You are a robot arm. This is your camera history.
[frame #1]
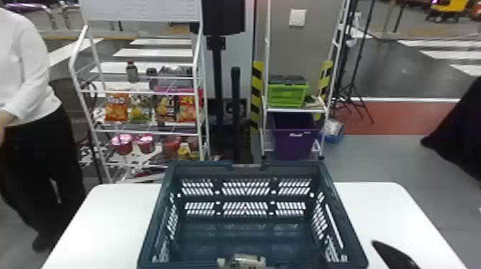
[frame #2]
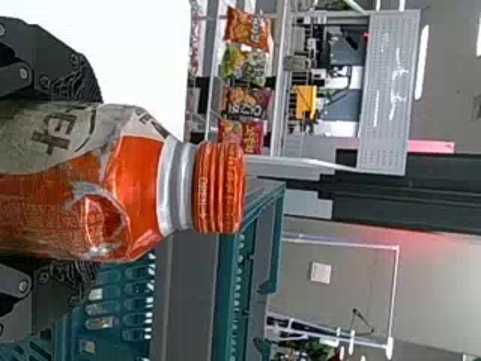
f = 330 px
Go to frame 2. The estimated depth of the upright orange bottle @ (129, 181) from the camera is 12 centimeters.
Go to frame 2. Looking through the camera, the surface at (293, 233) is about 222 centimeters away.
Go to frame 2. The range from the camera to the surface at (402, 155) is 140 centimeters.
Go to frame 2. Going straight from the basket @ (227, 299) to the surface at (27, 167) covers 16 centimeters.
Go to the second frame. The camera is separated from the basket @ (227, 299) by 22 centimeters.
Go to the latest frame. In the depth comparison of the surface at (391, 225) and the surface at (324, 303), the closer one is the surface at (391, 225).
